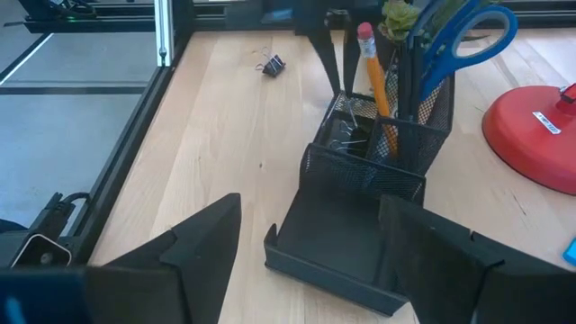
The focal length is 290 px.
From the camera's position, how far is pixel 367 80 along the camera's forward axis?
407 mm

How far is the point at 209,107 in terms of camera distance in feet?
1.263

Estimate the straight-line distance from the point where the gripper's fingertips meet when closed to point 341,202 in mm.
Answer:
183

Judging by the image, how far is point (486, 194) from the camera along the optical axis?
28.9cm

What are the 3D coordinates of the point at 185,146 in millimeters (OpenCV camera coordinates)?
(-118, -18, 342)

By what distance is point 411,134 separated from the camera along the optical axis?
23.0cm

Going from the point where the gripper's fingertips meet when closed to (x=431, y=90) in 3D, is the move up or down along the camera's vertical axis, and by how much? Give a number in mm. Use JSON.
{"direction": "up", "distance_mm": 77}

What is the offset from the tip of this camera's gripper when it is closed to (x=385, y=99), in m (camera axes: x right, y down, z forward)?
(0.058, -0.061, 0.092)

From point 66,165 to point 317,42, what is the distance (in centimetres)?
161.3

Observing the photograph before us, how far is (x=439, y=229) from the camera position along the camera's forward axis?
74 mm

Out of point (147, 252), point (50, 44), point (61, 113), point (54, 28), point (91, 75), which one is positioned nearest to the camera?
point (147, 252)

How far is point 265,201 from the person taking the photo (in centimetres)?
29.2

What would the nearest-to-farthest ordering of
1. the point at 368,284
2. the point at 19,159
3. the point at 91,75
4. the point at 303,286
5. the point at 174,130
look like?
the point at 368,284 < the point at 303,286 < the point at 174,130 < the point at 19,159 < the point at 91,75

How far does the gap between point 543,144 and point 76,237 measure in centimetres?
46.5

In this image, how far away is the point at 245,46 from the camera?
478mm

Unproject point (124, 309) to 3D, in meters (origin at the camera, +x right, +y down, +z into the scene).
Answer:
(-0.025, 0.023, 0.044)

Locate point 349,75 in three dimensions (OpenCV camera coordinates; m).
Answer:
(0.059, -0.081, 0.272)

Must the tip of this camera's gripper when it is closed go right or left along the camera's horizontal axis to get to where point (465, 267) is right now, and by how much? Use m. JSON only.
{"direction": "right", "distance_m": 0.027}

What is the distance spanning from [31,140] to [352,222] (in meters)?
1.896

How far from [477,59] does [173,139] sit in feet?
1.024

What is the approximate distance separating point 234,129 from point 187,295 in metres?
0.304

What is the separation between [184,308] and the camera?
0.064 meters

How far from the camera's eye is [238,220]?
0.100 meters

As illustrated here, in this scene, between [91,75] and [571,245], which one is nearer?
[571,245]

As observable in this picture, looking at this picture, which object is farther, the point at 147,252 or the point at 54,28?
the point at 54,28

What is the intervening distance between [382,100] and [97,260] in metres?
0.274

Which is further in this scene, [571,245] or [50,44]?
[50,44]
